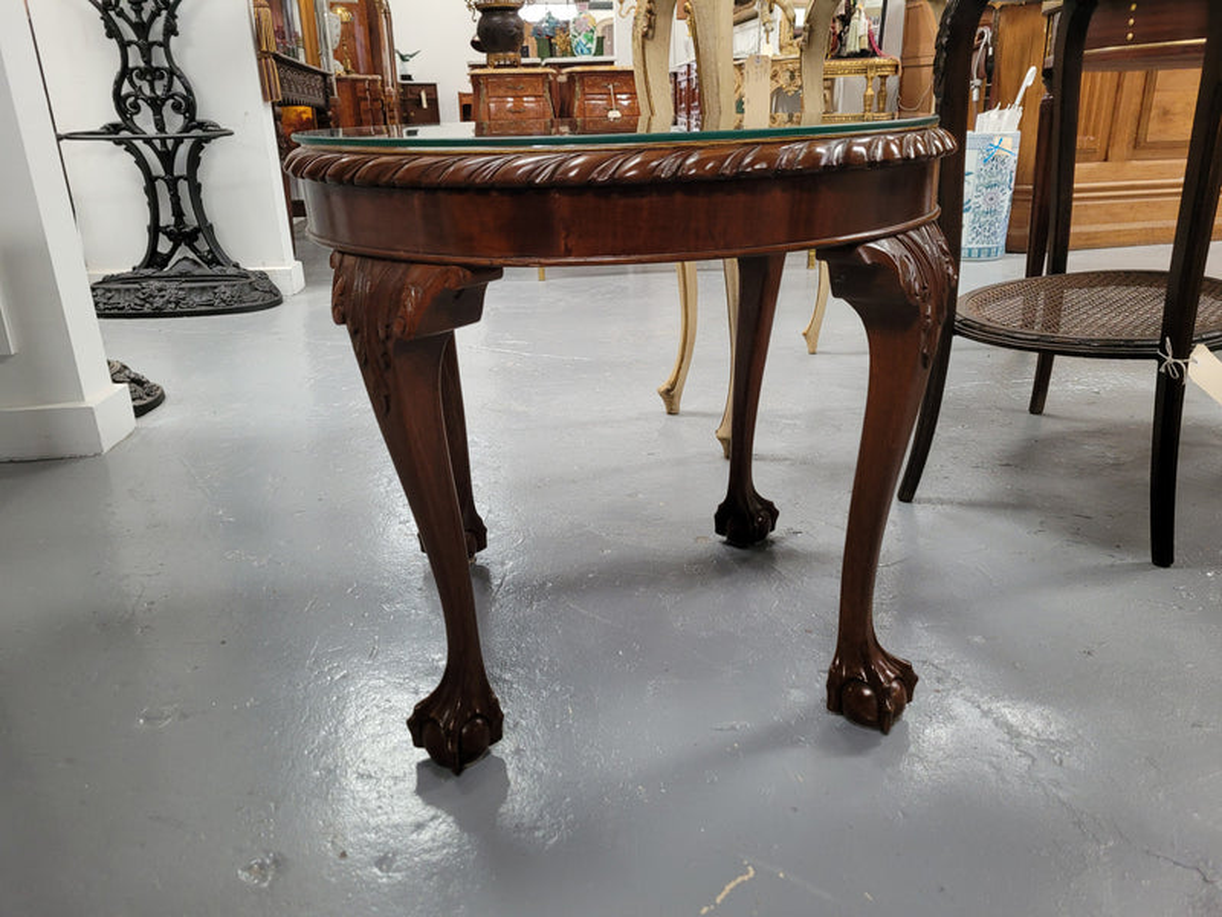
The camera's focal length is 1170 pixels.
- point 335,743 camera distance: 42.6 inches.
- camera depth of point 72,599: 53.1 inches.
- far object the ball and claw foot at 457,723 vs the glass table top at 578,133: The ball and claw foot.
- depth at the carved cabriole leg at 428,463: 38.0 inches.
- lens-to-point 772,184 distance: 33.4 inches.
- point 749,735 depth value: 42.3 inches.
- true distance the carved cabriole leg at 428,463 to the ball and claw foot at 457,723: 9.6 inches.
